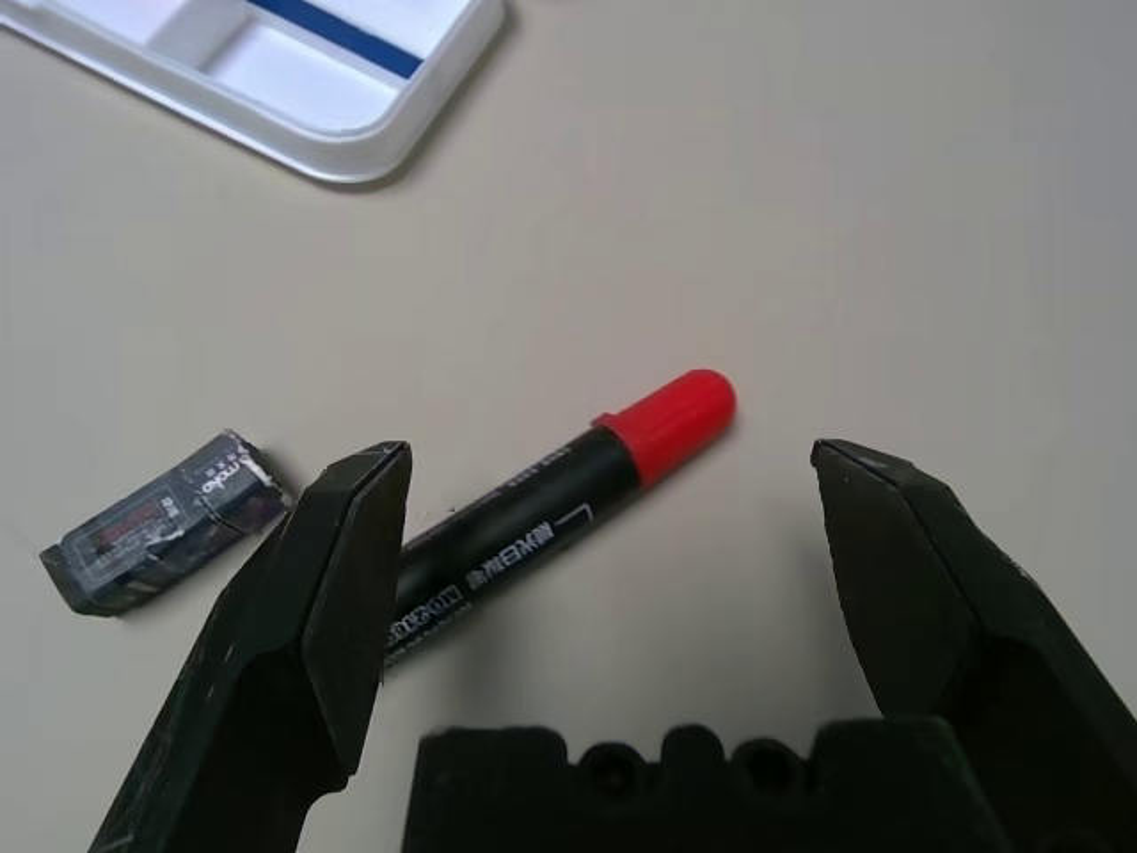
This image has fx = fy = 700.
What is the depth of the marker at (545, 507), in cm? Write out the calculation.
Physical size ≈ 1.9 cm
Edge pixels: (522, 472), (571, 544)
Size in pixels = √((571 - 522)² + (544 - 472)²) = 87 px
Depth = focal length · physical size / size in pixels = 700 · 1.9 / 87 = 15.3 cm
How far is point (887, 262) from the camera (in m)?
0.193
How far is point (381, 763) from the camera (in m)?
0.143
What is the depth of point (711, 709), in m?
0.156
